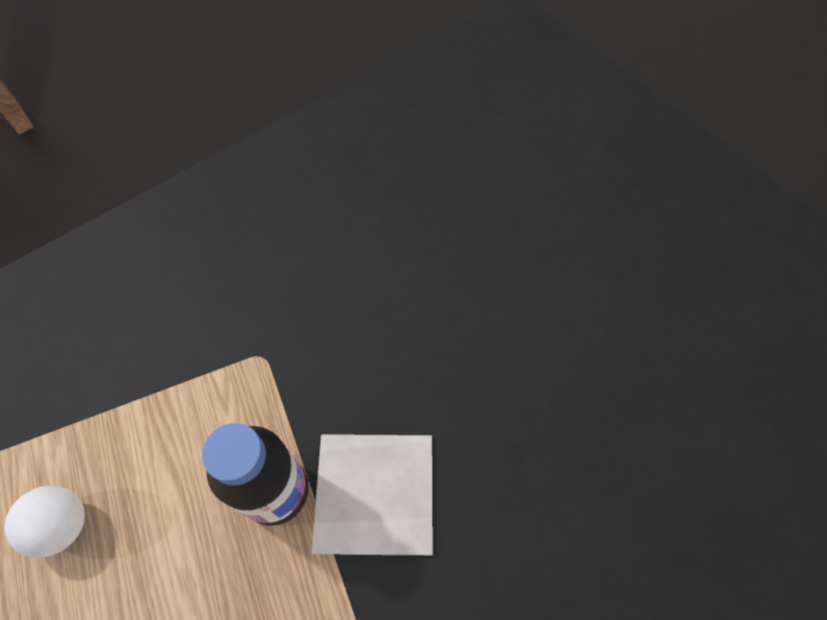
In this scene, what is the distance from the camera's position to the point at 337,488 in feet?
1.31

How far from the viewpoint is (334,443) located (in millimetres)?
414

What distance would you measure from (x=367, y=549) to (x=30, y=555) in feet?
0.67

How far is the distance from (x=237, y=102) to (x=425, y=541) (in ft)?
5.06

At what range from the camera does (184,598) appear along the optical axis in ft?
1.22

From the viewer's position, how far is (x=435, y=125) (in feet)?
1.83

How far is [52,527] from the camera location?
0.36 meters

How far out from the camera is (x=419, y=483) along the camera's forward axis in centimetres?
40.2

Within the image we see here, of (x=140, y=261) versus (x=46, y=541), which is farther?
(x=140, y=261)

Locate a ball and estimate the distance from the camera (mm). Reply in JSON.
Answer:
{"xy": [44, 521], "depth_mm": 354}

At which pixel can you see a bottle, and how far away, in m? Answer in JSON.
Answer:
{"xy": [254, 473], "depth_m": 0.308}

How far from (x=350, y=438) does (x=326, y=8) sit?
1.76m

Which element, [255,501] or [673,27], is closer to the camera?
[255,501]

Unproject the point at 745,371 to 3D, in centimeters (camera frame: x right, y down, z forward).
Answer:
(25.1, 4.7, 44.4)

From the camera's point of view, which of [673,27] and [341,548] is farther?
[673,27]

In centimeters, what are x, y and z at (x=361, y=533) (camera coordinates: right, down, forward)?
(-3.4, 14.7, 38.7)

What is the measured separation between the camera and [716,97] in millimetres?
1659

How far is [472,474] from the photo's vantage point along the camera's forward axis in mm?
408

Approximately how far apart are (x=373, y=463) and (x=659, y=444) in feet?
0.67
